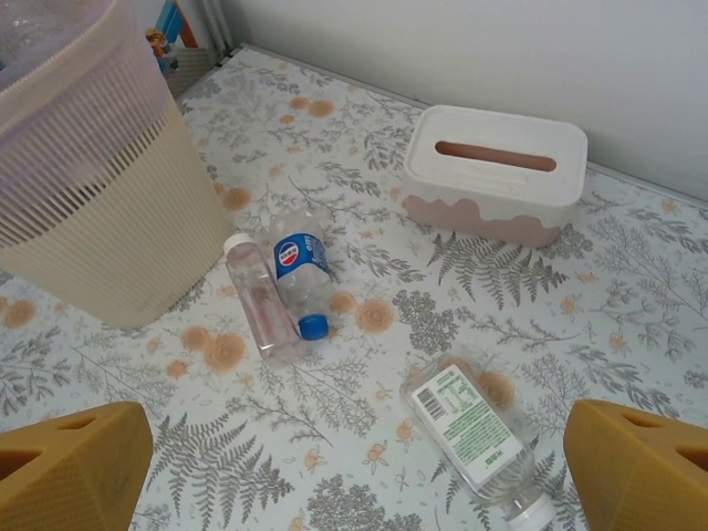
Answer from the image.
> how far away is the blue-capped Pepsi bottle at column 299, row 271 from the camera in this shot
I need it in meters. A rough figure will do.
Depth: 0.47 m.
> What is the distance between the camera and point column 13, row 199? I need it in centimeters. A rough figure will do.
Its depth is about 31 cm.
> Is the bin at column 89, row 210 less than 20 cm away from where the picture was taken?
no
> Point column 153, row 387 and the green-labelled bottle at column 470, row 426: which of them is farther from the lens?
My answer is point column 153, row 387.
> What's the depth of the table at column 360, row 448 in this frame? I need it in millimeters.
It's roughly 423 mm from the lens.
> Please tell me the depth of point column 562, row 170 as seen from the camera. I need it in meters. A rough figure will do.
Maybe 0.46 m.
